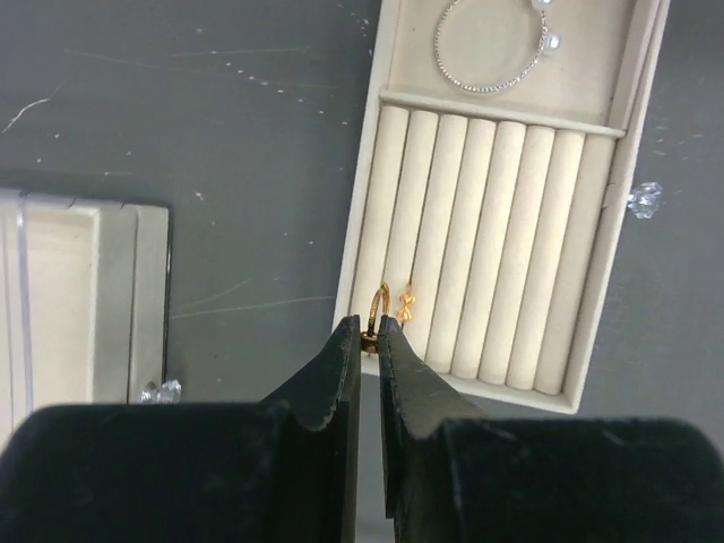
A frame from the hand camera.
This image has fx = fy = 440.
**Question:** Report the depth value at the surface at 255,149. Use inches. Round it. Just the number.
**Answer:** 10

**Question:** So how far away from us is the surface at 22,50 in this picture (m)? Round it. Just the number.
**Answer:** 0.28

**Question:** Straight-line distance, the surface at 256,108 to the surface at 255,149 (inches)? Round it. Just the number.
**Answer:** 1

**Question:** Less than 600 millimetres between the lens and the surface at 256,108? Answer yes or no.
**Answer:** Yes.

